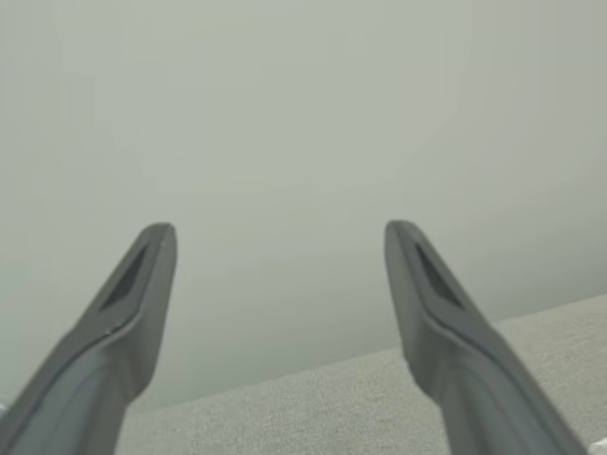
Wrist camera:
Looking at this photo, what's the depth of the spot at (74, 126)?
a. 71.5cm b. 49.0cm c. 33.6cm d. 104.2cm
b

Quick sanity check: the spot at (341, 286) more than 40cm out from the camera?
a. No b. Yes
b

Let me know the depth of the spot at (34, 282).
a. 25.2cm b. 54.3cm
b

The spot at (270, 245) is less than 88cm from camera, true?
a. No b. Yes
b

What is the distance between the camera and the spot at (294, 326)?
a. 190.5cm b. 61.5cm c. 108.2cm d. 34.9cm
b

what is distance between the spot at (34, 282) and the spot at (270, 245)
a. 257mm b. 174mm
a

